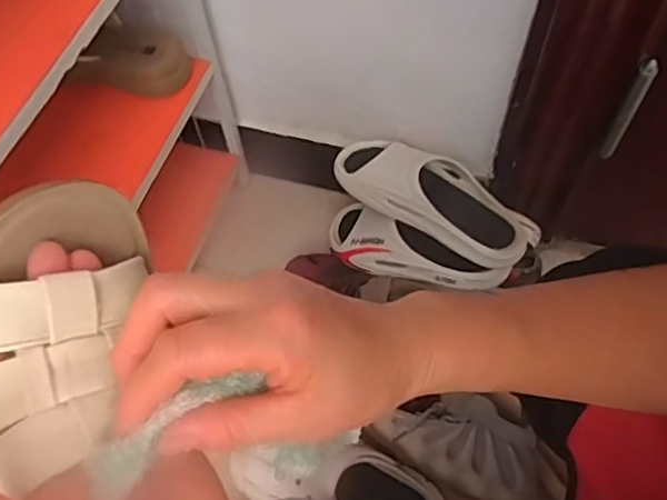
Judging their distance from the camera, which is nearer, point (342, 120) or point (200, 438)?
point (200, 438)

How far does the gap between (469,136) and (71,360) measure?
659 mm

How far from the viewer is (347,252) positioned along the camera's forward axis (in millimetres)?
848

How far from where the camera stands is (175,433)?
241 mm

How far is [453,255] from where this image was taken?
0.780m

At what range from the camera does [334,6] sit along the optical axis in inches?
27.83

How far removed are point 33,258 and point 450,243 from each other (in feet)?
1.875

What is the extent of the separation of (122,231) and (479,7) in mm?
485

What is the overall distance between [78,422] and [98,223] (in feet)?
0.316

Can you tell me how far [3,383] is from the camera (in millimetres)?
252

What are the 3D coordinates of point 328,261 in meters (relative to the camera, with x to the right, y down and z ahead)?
(-0.006, 0.016, 0.863)

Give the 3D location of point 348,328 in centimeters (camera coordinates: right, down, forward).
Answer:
(0.6, 3.2, 25.7)

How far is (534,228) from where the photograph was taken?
0.824 meters

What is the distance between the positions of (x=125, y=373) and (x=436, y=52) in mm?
583

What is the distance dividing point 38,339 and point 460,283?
59.1 centimetres

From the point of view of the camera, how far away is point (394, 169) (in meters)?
0.791

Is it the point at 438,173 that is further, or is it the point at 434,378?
the point at 438,173

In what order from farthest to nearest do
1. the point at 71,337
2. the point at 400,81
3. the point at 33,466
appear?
1. the point at 400,81
2. the point at 71,337
3. the point at 33,466

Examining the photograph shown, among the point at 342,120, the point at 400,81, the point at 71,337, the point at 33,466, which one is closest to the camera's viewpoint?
the point at 33,466

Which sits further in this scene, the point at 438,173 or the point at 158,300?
the point at 438,173

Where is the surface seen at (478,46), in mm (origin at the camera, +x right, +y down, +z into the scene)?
(162, -228, 693)

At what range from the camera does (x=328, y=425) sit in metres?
0.257

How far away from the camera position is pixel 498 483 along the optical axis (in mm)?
696
